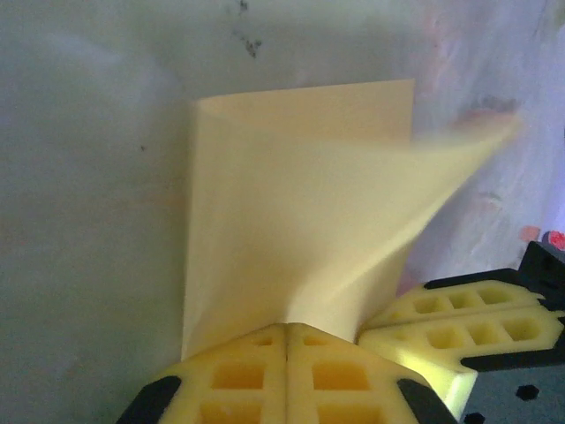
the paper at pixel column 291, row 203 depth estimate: 3.4in
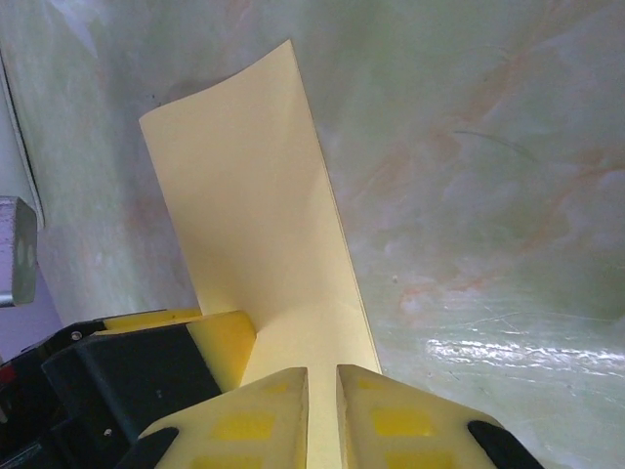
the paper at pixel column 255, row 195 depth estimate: 6.6in
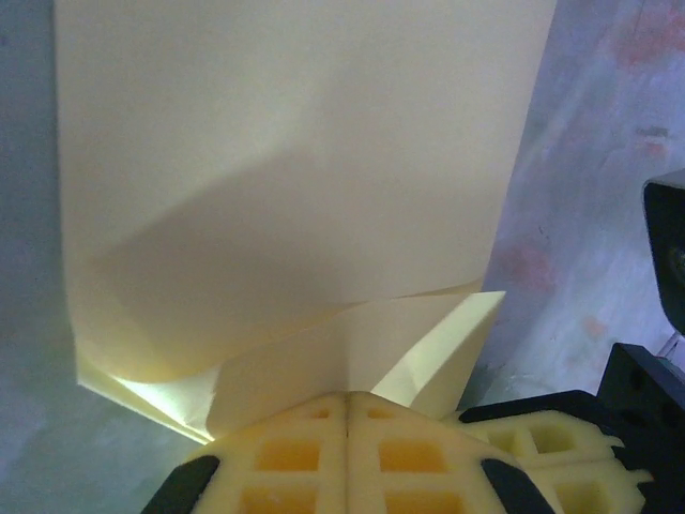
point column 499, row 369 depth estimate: 6.1in
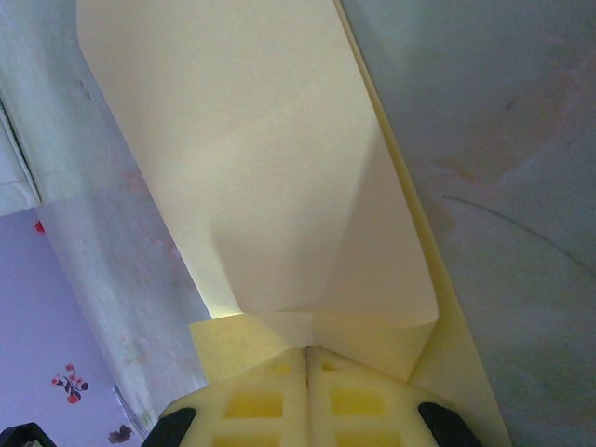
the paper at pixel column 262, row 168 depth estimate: 3.2in
